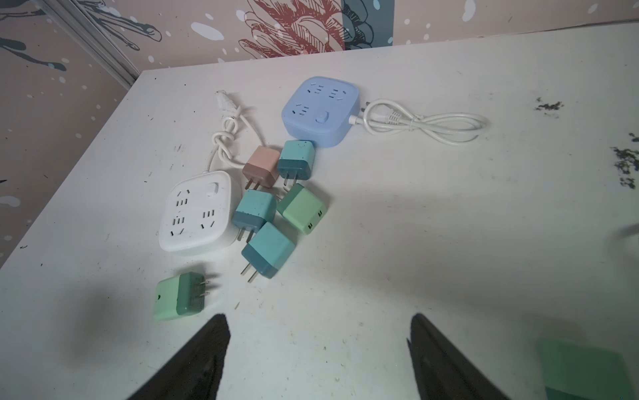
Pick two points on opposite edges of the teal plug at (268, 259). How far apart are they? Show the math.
Actual span ≈ 4.4 cm
Edge pixels: (249, 242), (279, 269)
Apparent span = √((279 − 249)² + (269 − 242)²) = 40 px
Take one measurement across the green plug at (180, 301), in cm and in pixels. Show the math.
Actual span ≈ 4.2 cm
Edge pixels: (175, 276), (184, 316)
Apparent span = √((184 − 175)² + (316 − 276)²) = 41 px
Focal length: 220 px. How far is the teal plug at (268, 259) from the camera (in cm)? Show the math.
Depth = focal length × actual span ÷ apparent span = 220 × 4.4 ÷ 40 = 24.2 cm
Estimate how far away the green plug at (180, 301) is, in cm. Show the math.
Depth = focal length × actual span ÷ apparent span = 220 × 4.2 ÷ 41 = 22.5 cm
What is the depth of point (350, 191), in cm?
28.5
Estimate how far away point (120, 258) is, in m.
0.316
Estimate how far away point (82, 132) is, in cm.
50.5
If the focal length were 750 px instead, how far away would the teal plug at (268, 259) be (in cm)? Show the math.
Depth = focal length × actual span ÷ apparent span = 750 × 4.4 ÷ 40 = 82.5 cm
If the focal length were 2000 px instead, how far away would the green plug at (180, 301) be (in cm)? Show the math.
Depth = focal length × actual span ÷ apparent span = 2000 × 4.2 ÷ 41 = 204.9 cm
